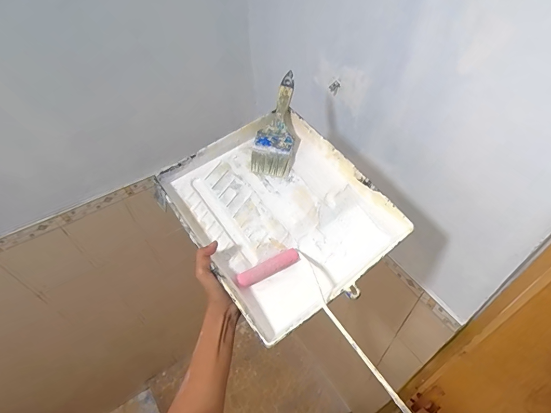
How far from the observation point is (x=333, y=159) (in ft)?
2.068

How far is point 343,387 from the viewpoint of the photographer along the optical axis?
1988 millimetres

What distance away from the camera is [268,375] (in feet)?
6.710

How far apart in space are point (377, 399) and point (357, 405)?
0.429 ft

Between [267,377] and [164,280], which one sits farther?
[267,377]

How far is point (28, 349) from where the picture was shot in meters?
1.161

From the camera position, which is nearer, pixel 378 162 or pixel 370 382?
pixel 378 162

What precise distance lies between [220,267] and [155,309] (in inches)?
37.65

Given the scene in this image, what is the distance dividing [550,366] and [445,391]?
1.580ft

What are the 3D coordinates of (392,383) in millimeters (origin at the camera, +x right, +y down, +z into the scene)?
(458, 693, 1293)

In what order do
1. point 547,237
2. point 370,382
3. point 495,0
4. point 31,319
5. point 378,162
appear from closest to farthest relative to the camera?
point 495,0
point 547,237
point 378,162
point 31,319
point 370,382

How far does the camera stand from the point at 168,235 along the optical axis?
126.8cm

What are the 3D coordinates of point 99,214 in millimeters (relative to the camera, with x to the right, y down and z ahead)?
(-575, 28, 1120)

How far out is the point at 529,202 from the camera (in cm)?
54.2

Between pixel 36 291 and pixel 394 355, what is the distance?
4.254ft

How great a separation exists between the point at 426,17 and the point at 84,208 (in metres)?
1.048

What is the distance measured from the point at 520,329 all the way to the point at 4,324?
1.435 m

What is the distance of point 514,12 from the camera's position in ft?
1.523

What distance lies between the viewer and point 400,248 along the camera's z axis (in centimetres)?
91.1

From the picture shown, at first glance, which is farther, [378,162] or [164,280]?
[164,280]

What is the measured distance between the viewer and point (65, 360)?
123.2 centimetres

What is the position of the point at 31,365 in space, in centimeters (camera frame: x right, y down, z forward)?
(-84.1, 55.2, 117.5)

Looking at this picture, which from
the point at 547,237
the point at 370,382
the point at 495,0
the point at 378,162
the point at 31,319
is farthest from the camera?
the point at 370,382
